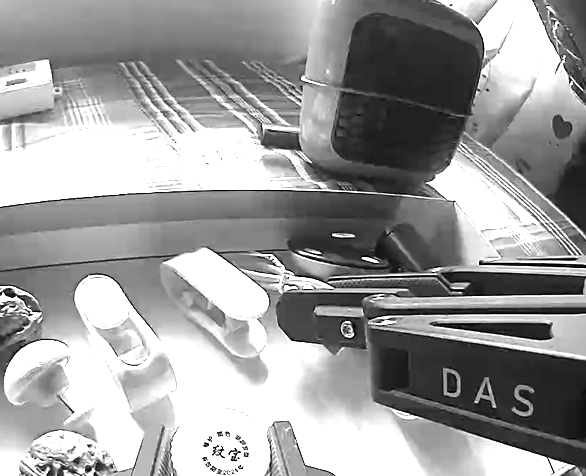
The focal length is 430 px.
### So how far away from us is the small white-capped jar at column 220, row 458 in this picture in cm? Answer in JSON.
{"result_cm": 10.0}

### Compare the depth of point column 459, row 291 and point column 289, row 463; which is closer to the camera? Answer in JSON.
{"result": "point column 289, row 463"}

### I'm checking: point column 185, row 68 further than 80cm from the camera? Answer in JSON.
{"result": false}

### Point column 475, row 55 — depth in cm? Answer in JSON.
{"result_cm": 25.0}

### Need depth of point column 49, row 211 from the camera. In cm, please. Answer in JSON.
{"result_cm": 15.2}

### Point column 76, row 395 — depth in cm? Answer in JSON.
{"result_cm": 12.6}

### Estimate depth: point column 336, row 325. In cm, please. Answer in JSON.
{"result_cm": 12.8}

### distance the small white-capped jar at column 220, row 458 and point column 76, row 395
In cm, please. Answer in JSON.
{"result_cm": 6.2}

